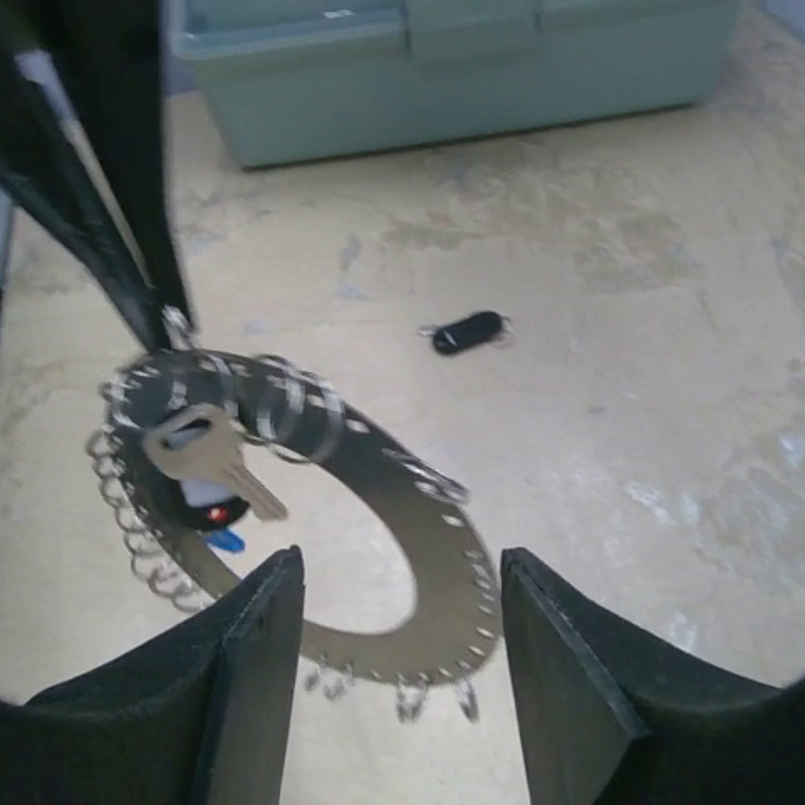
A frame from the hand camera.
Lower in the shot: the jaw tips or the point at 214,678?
the point at 214,678
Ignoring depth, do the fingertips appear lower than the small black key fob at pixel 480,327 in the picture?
yes
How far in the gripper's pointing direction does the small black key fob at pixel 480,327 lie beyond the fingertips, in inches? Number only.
11
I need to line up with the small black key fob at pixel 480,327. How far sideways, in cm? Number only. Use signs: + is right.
+5
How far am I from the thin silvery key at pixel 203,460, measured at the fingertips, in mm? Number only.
64
